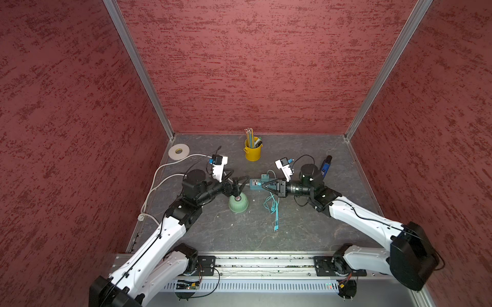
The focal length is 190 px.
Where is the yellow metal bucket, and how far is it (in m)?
(253, 154), 1.061 m
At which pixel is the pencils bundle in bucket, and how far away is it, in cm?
(250, 144), 104.2 cm
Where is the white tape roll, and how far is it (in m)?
(174, 153), 1.120 m
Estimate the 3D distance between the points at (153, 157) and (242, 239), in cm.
67.7
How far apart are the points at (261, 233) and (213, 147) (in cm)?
58.4
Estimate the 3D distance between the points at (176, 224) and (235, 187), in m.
0.21
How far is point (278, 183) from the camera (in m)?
0.70
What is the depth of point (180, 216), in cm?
52.9
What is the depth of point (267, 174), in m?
0.93
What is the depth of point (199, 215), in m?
0.58
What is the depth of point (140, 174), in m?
0.93
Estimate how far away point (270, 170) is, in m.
0.89
